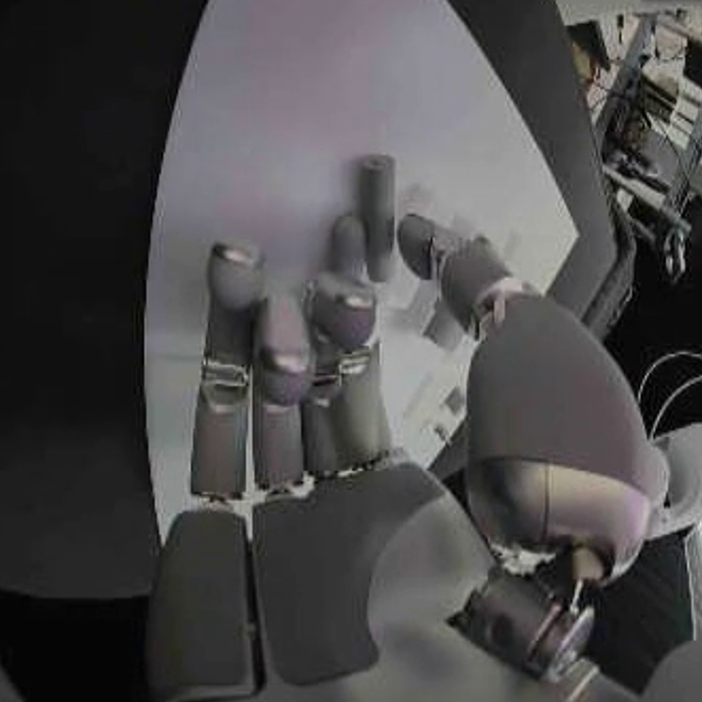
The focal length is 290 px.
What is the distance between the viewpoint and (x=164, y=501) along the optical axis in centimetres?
18.1

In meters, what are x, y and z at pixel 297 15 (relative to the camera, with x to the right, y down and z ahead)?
(-0.022, -0.087, 0.067)

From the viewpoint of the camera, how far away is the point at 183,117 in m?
0.07

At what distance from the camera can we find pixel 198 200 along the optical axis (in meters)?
0.09

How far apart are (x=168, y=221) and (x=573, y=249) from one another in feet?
1.30

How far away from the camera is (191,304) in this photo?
0.12 m

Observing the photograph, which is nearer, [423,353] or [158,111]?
[158,111]

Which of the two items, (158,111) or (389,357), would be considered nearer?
(158,111)

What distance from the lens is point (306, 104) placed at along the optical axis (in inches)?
3.43

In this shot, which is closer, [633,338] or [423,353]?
[423,353]

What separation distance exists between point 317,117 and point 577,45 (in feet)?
4.41

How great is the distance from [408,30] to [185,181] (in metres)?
0.10

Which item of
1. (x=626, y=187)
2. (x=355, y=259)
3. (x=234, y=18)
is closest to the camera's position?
(x=234, y=18)

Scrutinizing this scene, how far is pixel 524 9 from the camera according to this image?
0.09 metres

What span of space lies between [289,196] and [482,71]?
0.351 ft

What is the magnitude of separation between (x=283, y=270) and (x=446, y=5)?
4.71 inches

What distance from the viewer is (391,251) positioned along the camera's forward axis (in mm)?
130

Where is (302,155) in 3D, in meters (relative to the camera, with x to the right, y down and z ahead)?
(-0.020, -0.059, 0.099)

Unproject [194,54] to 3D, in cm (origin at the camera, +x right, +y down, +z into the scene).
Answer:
(-5.4, -7.1, 6.2)

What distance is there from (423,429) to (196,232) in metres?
0.28

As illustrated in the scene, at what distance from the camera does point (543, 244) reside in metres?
0.22

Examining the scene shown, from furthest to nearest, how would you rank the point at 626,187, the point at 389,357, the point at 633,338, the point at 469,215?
the point at 633,338 → the point at 626,187 → the point at 389,357 → the point at 469,215

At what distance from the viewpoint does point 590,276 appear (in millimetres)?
388
